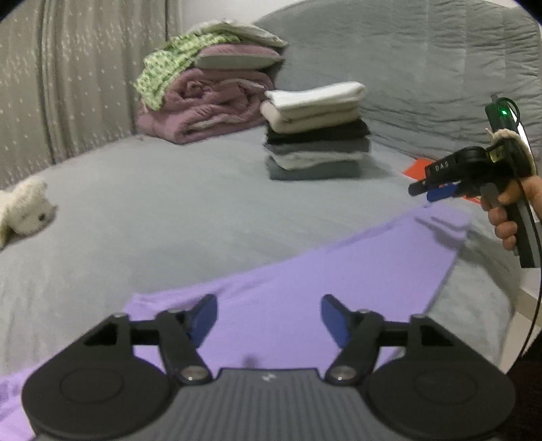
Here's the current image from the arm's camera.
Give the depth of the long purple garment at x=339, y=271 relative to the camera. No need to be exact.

about 0.27 metres

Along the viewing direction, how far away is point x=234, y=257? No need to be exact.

about 0.31 metres

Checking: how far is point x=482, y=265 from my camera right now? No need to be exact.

about 0.26 metres

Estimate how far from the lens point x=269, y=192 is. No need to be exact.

about 0.47 metres

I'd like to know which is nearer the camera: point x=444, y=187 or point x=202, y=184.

point x=444, y=187

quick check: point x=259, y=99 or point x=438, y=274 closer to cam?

point x=438, y=274

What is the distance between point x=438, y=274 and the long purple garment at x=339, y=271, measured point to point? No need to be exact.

about 0.13 metres

